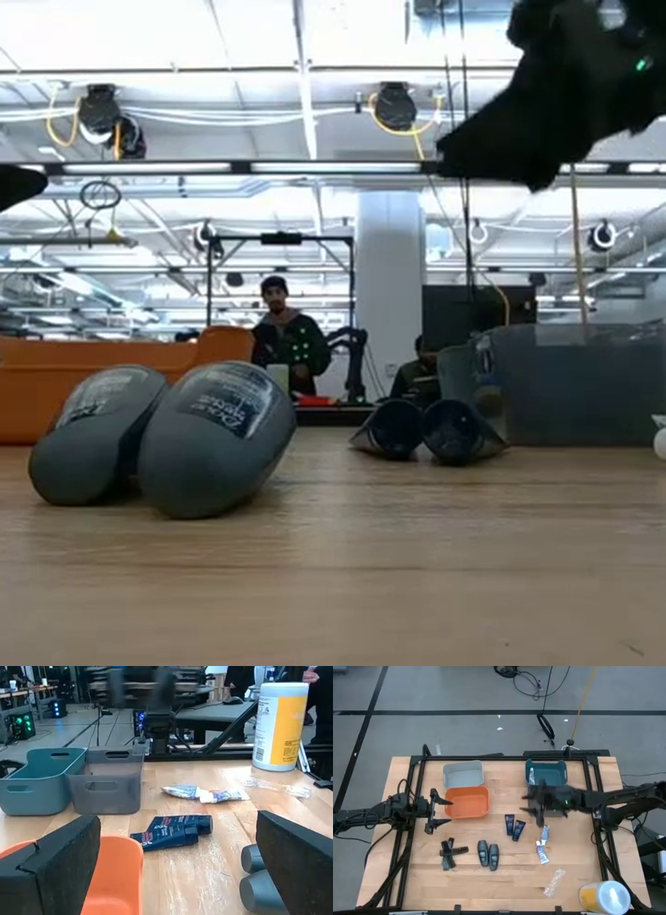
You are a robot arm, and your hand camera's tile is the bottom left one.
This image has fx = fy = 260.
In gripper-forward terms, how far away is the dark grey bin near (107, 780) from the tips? Roughly 32.1 centimeters
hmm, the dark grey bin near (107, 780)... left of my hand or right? Left
